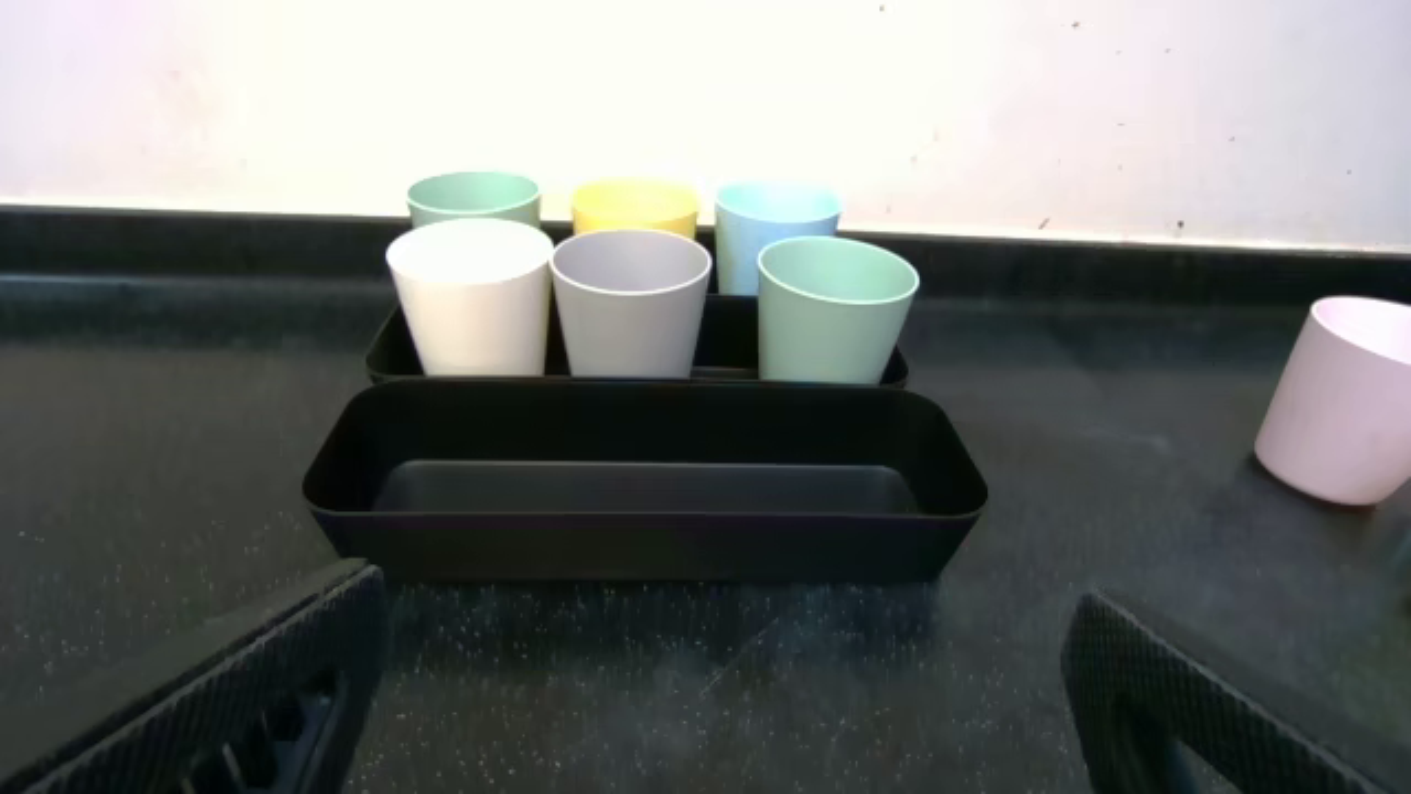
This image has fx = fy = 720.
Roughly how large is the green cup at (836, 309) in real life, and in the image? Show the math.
Physical span ≈ 6.7 cm
Endpoints: (759, 309), (907, 309)
Apparent span = 907 - 759 = 148 px
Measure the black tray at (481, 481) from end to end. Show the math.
Physical span ≈ 26.3 cm
Endpoints: (305, 478), (982, 482)
Apparent span = sqrt((982 - 305)^2 + (482 - 478)^2) = 677 px
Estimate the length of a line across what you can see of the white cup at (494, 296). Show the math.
Physical span ≈ 6.7 cm
Endpoints: (400, 296), (550, 296)
Apparent span = 550 - 400 = 150 px
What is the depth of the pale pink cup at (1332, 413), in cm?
35.5
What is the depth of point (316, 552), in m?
0.295
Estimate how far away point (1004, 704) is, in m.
0.252
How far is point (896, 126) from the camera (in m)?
0.461
